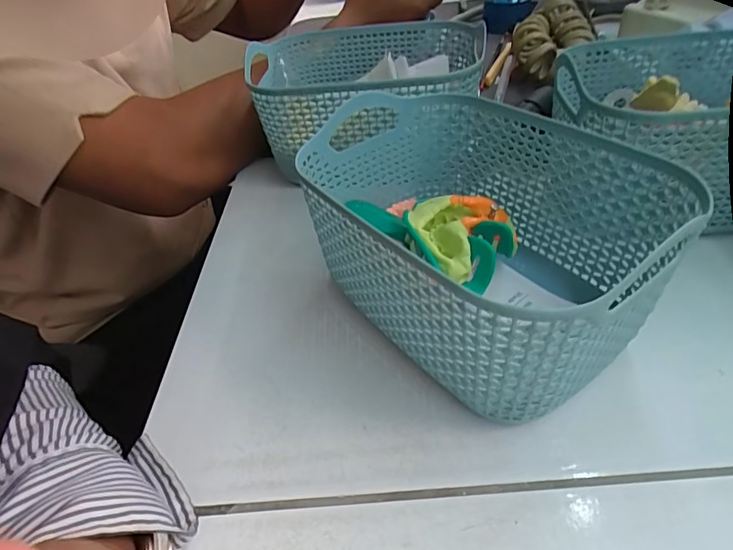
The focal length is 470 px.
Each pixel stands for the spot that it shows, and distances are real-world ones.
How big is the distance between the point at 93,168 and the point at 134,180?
3.0 cm

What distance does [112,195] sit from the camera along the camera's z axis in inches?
14.68

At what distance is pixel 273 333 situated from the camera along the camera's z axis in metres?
0.263

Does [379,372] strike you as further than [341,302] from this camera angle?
No

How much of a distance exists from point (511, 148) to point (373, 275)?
0.113 meters

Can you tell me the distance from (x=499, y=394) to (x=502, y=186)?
134mm

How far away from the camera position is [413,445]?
205 millimetres

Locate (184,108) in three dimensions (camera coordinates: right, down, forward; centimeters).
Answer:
(-13.4, -12.3, 34.5)

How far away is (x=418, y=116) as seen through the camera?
27.7cm

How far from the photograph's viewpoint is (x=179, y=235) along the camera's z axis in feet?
1.880

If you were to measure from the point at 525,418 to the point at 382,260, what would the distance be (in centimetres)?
8.7

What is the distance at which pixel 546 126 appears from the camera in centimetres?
23.2

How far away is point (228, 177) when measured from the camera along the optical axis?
38.6 cm

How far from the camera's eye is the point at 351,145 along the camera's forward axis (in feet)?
0.828

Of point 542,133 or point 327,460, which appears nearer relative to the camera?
point 327,460

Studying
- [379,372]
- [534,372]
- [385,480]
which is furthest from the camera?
[379,372]

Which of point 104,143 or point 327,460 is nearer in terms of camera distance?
point 327,460

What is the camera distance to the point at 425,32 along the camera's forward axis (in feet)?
1.222

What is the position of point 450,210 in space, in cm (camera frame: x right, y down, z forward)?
(4.6, -3.5, 25.3)

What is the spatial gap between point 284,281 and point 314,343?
0.188ft

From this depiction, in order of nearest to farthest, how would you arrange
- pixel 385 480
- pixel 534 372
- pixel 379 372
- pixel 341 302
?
1. pixel 534 372
2. pixel 385 480
3. pixel 379 372
4. pixel 341 302

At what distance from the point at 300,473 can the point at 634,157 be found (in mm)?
197

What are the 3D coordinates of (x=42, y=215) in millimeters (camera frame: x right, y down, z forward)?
(-326, -60, 470)
